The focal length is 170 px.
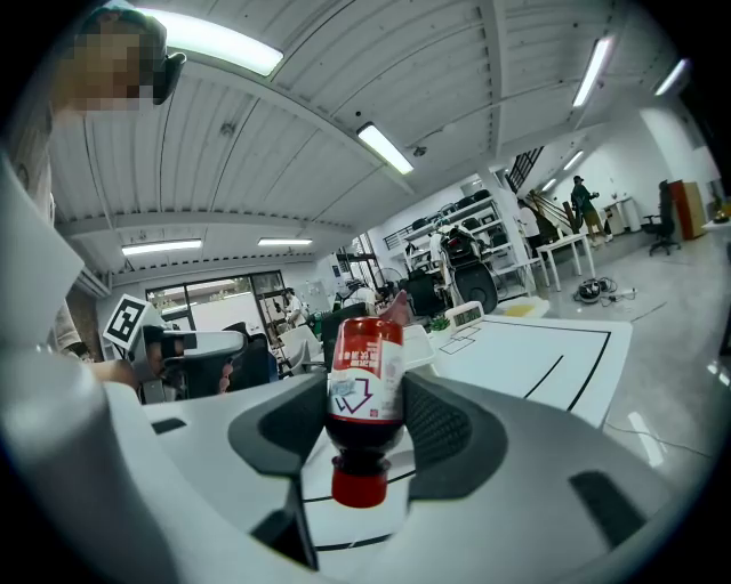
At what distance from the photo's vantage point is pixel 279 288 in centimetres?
458.0

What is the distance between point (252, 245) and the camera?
3.454 metres

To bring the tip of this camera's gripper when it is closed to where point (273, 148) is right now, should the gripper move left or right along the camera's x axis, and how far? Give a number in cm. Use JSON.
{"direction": "left", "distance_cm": 101.5}

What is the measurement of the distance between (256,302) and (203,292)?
1.333 m

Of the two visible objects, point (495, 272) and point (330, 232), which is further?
point (330, 232)

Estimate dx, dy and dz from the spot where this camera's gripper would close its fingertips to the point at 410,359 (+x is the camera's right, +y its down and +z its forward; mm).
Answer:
(103, 96, 231)

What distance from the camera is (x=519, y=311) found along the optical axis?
1592mm

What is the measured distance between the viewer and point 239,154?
52.91 inches

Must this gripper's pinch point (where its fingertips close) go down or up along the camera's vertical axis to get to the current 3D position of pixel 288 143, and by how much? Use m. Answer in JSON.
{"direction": "up", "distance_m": 1.687}

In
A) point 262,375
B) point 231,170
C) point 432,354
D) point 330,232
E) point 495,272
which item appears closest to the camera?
point 432,354

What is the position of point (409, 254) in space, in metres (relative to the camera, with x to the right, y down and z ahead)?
(0.928, -0.697, 3.458)

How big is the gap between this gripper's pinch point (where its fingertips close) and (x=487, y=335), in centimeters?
50.7

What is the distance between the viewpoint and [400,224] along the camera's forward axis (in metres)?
5.399

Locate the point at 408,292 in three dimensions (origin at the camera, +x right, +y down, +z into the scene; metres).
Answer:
(0.802, 0.074, 3.095)

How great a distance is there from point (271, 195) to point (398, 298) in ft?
8.584

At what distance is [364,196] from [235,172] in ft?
7.503

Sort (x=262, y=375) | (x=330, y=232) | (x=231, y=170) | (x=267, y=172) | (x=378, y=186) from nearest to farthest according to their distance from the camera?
(x=262, y=375), (x=231, y=170), (x=267, y=172), (x=378, y=186), (x=330, y=232)

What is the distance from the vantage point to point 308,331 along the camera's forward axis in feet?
7.621

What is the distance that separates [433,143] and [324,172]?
1.744 m

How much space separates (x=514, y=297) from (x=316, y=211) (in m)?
3.800

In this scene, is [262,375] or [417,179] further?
[417,179]

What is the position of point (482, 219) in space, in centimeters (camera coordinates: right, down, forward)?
(207.8, -121.8, 257.0)

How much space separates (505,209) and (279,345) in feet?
19.385

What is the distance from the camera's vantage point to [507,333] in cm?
39.4

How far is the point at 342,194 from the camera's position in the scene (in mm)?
2867

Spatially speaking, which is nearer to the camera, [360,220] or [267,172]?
[267,172]

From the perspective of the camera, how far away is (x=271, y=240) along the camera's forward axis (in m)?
2.833
